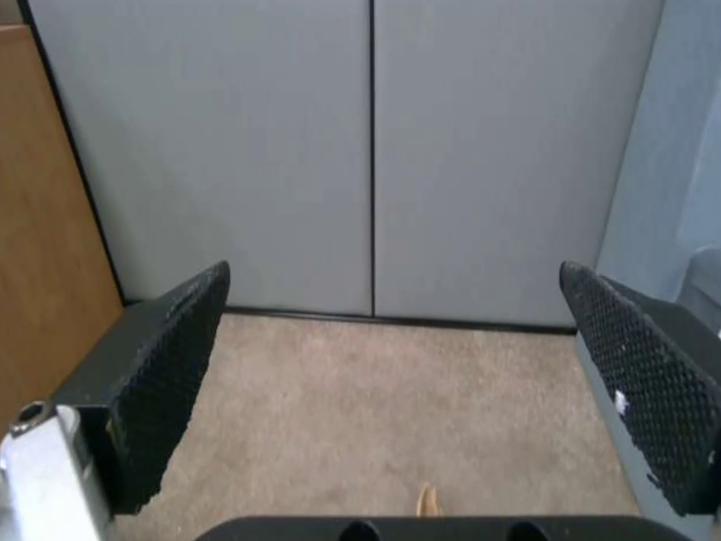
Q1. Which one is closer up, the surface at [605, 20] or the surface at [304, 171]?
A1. surface at [605, 20]

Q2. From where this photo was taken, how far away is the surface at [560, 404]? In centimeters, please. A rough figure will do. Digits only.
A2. 62

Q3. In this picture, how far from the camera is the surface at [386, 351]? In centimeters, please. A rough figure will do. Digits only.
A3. 71

